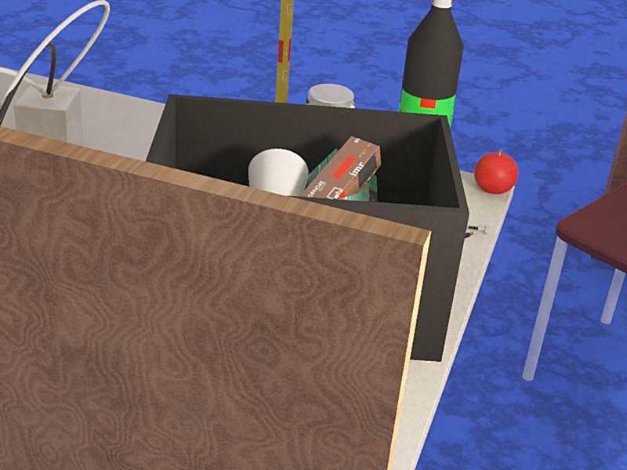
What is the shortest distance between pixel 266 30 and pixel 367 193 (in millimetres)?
3309

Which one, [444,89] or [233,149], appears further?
[444,89]

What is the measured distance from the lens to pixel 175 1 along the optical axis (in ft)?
15.391

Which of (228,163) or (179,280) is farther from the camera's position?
(228,163)

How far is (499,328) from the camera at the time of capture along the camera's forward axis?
2657 millimetres

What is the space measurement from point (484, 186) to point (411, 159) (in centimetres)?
26.6

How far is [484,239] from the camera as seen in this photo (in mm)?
1470

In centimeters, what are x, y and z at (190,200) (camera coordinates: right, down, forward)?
(-8.6, -2.4, 67.8)

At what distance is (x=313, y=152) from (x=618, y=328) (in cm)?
165.0

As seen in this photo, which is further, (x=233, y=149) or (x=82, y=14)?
(x=82, y=14)

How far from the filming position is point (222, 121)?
1.316 metres

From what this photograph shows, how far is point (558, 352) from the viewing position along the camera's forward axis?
2.585m

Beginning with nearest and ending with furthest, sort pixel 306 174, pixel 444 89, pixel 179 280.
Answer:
1. pixel 179 280
2. pixel 306 174
3. pixel 444 89

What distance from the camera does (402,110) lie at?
155.2cm

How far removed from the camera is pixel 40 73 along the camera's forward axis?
3.860 metres

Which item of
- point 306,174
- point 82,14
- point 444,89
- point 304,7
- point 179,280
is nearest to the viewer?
point 179,280

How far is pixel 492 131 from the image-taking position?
12.203ft

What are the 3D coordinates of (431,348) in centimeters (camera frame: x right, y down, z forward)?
(14.7, 14.3, 120.3)

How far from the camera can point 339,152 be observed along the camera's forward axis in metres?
1.266

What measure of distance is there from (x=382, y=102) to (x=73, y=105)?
2.431m

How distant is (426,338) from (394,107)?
107.20 inches

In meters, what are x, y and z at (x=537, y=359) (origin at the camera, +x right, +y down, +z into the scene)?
(0.569, 0.318, 2.446)

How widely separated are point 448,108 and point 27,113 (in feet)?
2.195
